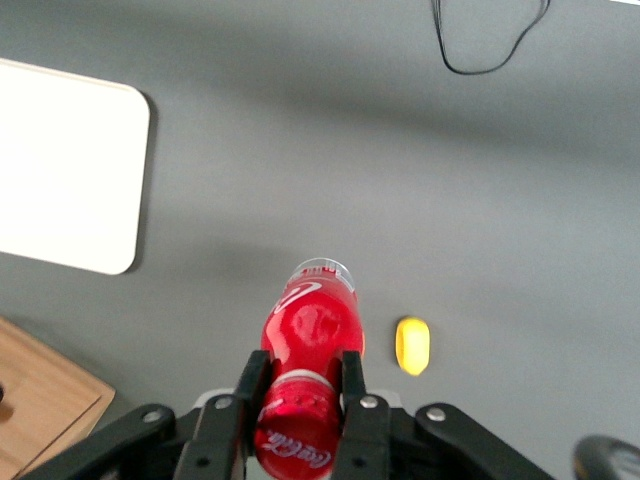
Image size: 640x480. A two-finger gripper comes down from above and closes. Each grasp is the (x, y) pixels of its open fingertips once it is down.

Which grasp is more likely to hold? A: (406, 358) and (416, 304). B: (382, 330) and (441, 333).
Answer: B

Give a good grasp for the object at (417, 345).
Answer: [[389, 342], [432, 342]]

